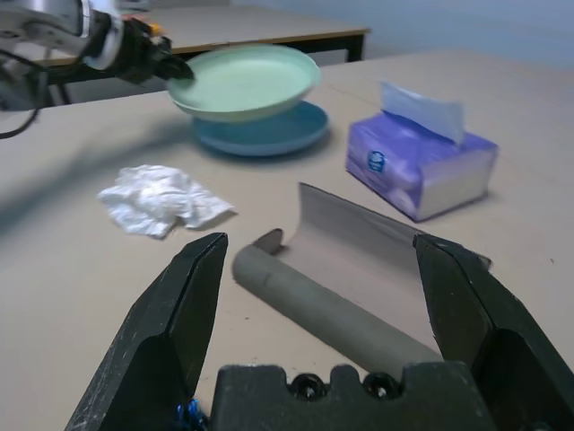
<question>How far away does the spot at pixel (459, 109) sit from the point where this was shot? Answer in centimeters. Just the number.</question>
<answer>29.6</answer>
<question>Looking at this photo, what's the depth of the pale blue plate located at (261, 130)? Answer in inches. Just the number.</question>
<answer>19.6</answer>
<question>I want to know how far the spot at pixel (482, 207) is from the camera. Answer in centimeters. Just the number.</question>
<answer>35.8</answer>
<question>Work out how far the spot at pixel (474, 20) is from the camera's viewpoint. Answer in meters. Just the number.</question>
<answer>1.338</answer>
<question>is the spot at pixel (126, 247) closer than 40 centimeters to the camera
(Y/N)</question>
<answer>Y</answer>
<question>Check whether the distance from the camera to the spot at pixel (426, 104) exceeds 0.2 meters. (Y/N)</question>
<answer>Y</answer>
